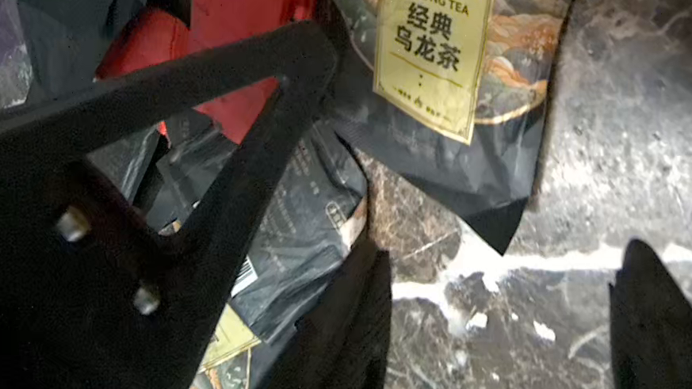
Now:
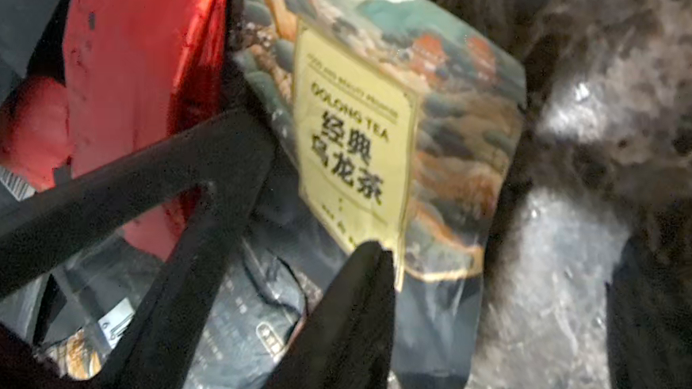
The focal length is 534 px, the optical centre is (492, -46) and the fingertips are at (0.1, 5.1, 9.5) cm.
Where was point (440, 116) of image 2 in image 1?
out of view
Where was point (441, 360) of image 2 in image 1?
[503, 191]
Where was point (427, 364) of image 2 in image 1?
[491, 200]
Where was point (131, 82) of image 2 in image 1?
out of view
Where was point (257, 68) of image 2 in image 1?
out of view
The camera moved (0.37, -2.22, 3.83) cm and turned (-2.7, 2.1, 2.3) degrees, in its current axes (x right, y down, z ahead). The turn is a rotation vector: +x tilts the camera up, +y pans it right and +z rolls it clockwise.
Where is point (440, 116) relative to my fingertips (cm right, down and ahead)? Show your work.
Same point in image 1: out of view, so can't triangulate
Estimated depth ≈ 9.5 cm
Right of the camera ≈ -0.9 cm
Down from the camera ≈ 2.7 cm
From the fingertips = (right, down, depth) − fingertips = (-0.9, 2.7, 9.5) − (0.1, 5.1, 9.5) = (-1.0, -2.4, 0.0) cm
Between the fingers? no
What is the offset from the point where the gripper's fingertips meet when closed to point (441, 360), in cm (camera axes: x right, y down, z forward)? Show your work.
Same point in image 1: (503, 191)
Lens distortion: small
Corrected for the turn = (503, 191) rotated by (2.7, -2.1, -2.3) degrees = (492, 161)
Shift in y = 161 − 360 = -199 px
Pixels from centre = 161 − (-46) = 207 px
Depth = (focal length × move down − pixels from centre × move ahead) ÷ shift = (534 × (-2.22) − 207 × 3.83) ÷ (-199) = (-1185.48 − 792.81) ÷ (-199) = -1978.29 ÷ (-199) = 9.9 cm
Right of the camera ≈ -1.0 cm
Down from the camera ≈ 7.1 cm
From the fingertips = (right, down, depth) − fingertips = (-1.0, 7.1, 9.9) − (0.1, 5.1, 9.5) = (-1.1, 2.0, 0.4) cm
Between the fingers? no
